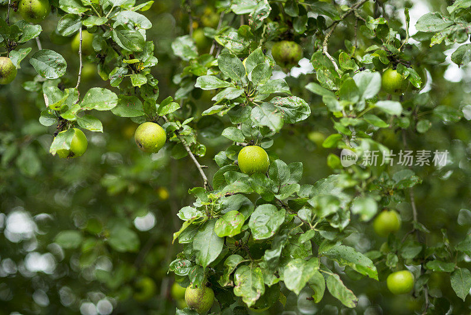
check: width of the unripe apple at pixel (253, 160) < 2 centimetres? Answer: No.
Width of the thin twig at pixel (192, 157) please. Measure in centimeters. Answer: 0.6 centimetres.
What's the range from the camera to the unripe apple at pixel (253, 160)? Measure in centimeters. Answer: 86.5 centimetres.
The thin twig at pixel (192, 157) or the green leaf at pixel (352, 260), which one's closer? Answer: The green leaf.
How far does the green leaf at pixel (352, 260) sit from the unripe apple at pixel (253, 160)? Measure in centimeters. Answer: 20.6 centimetres.
The green leaf at pixel (352, 260): how long? Measure in centimeters. Answer: 7.8 centimetres.
